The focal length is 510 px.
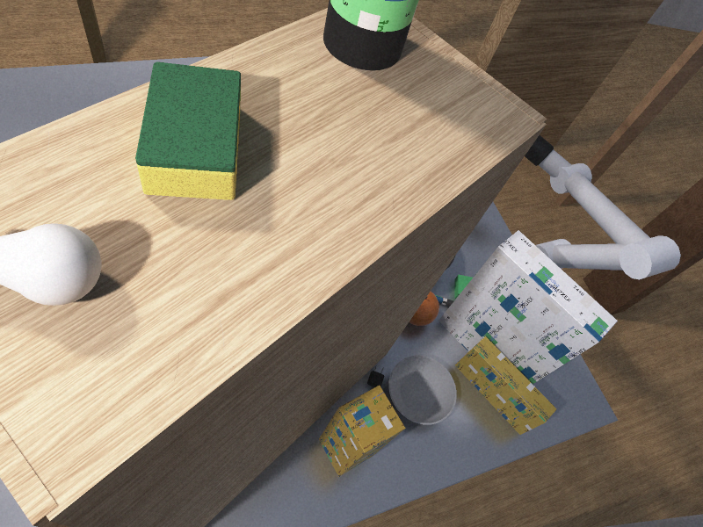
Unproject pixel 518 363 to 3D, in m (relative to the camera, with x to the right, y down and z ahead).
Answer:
(0.297, 0.178, 0.916)

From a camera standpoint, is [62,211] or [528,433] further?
[528,433]

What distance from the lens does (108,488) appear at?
28.1cm

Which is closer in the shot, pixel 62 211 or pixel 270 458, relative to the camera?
pixel 62 211

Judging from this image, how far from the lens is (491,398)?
95.6cm

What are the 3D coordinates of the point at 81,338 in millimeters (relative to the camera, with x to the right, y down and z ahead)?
(-156, 43, 296)

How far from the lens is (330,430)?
2.581ft

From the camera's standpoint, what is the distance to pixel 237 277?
33.5 centimetres

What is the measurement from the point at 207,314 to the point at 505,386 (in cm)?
71.3

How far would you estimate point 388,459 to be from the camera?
0.879 metres

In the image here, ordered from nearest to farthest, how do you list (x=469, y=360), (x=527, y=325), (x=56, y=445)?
(x=56, y=445)
(x=527, y=325)
(x=469, y=360)

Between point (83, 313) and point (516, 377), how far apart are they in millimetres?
769

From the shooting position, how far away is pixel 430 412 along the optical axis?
36.58 inches

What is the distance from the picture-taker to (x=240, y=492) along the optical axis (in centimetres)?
80.7

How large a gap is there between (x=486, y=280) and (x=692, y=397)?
1.620 meters

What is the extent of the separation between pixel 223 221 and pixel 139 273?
0.066 m

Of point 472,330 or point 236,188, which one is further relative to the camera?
point 472,330

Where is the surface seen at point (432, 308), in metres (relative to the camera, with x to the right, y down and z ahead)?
(0.155, 0.086, 0.977)

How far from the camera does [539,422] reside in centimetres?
88.4

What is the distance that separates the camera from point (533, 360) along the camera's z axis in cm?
88.0

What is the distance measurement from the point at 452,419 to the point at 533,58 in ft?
5.094

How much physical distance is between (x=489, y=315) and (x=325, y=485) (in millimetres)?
400

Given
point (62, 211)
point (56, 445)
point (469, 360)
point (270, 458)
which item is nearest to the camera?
point (56, 445)
